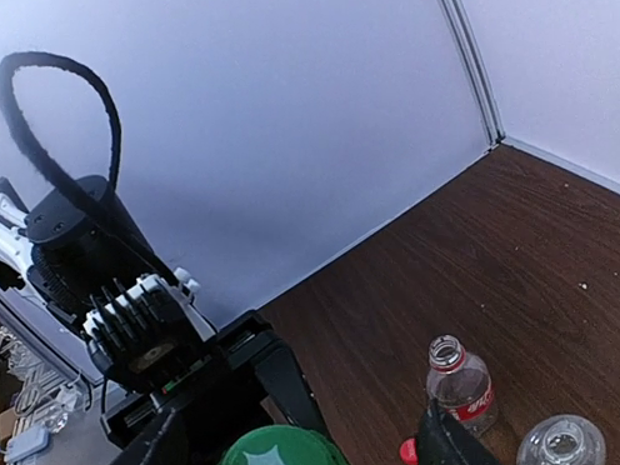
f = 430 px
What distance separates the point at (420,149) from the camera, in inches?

about 31.1 in

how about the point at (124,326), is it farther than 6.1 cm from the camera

yes

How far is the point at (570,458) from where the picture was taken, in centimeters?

about 21.3 cm

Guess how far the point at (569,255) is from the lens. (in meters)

about 0.513 m

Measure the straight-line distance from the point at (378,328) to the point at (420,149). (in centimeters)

about 37.2 cm

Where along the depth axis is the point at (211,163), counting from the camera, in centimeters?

about 66.5 cm

